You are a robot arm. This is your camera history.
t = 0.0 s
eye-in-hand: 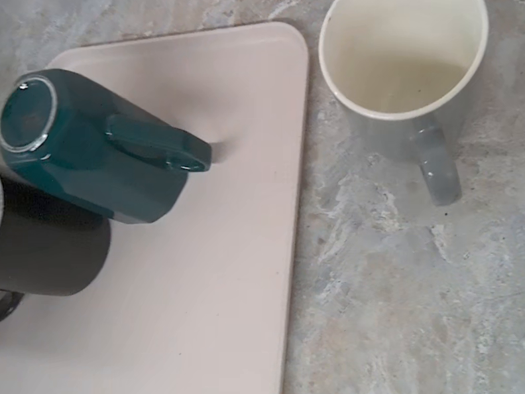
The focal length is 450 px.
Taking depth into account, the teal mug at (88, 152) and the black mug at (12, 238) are 78 mm apart.
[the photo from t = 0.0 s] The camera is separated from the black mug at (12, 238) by 314 mm.
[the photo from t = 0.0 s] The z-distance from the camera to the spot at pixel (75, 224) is 355 mm.
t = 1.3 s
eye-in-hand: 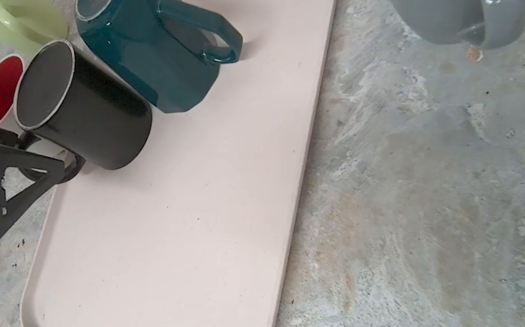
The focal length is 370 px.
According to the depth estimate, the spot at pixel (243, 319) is 269 mm from the camera.
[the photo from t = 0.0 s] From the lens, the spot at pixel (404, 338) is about 280 mm away.
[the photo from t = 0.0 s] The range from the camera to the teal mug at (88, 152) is 295 mm.
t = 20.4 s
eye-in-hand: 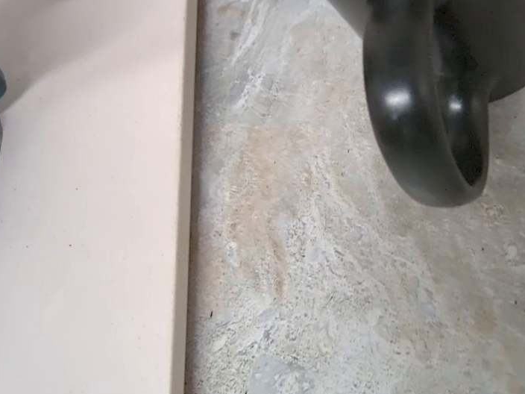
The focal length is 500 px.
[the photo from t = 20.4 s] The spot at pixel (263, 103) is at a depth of 233 mm.
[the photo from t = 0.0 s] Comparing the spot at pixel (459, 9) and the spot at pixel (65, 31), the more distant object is the spot at pixel (65, 31).
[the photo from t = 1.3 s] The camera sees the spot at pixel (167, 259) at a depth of 310 mm.
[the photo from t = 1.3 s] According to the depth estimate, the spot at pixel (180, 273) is 300 mm from the camera.
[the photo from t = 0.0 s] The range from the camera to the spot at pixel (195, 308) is 344 mm.
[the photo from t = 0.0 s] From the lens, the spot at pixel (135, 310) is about 365 mm away.
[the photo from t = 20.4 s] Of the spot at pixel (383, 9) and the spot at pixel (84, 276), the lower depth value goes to the spot at pixel (383, 9).
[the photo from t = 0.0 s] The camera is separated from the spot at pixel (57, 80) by 291 mm.
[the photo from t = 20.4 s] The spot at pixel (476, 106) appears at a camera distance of 144 mm.
